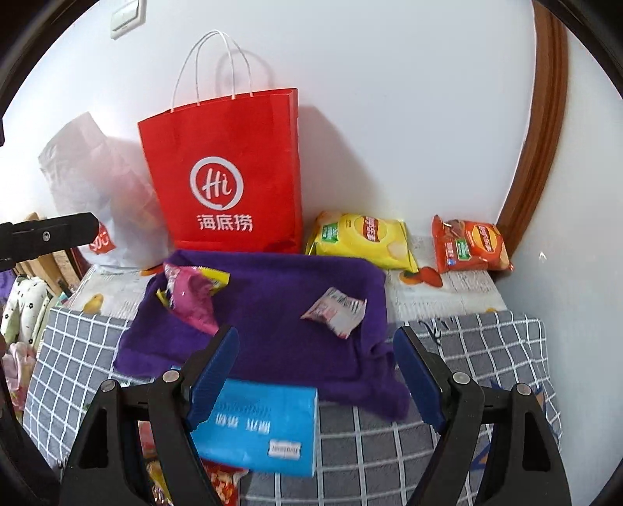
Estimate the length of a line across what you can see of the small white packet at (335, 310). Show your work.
Real size ≈ 6.6 cm
Opposite edges: (316, 301), (360, 322)
Size in the image = √((360 - 316)² + (322 - 301)²) = 49 px
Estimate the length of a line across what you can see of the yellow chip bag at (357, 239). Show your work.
Real size ≈ 16.6 cm
Opposite edges: (313, 233), (408, 247)
Size in the image = √((408 - 313)² + (247 - 233)²) = 96 px
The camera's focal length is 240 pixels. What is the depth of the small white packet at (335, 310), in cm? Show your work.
Distance from the camera = focal length × real size / size in the image = 240 × 6.6 / 49 = 32.3 cm
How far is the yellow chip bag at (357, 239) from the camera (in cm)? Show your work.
Distance from the camera = focal length × real size / size in the image = 240 × 16.6 / 96 = 41.5 cm
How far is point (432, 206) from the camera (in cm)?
43.6
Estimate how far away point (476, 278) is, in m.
0.388
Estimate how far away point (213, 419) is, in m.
0.165
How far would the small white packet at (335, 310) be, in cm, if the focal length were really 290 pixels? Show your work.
Distance from the camera = focal length × real size / size in the image = 290 × 6.6 / 49 = 39.1 cm
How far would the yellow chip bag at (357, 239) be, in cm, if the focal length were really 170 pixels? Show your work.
Distance from the camera = focal length × real size / size in the image = 170 × 16.6 / 96 = 29.4 cm
